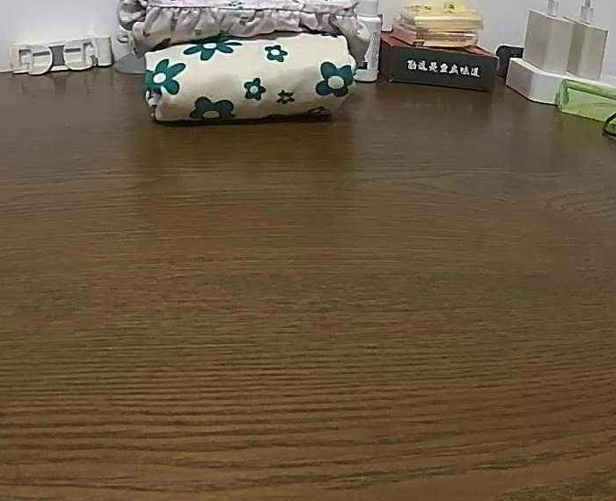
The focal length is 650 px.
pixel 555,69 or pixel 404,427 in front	pixel 404,427
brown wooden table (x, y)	233,307
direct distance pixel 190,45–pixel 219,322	0.254 m
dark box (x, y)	439,66
